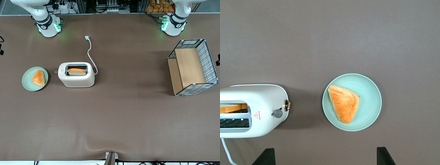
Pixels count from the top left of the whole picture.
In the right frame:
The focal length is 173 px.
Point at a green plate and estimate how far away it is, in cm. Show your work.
Position in the image: (370, 113)
Opposite edges: (322, 102), (382, 102)
Size in the image = 382 - 322 = 60 px
Actual size ≈ 20.0 cm
Depth = focal length * actual size / size in the image = 173 * 20.0 / 60 = 57.7 cm
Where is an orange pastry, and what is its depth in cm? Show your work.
Position in the image: (344, 103)
Opposite edges: (337, 115), (346, 89)
Size in the image = sqrt((346 - 337)^2 + (115 - 89)^2) = 28 px
Actual size ≈ 9.4 cm
Depth = focal length * actual size / size in the image = 173 * 9.4 / 28 = 58.1 cm
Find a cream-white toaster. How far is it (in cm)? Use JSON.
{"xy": [238, 111], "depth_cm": 47.2}
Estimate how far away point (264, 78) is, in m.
0.602
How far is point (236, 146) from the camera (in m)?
0.638
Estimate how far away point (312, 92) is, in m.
0.599
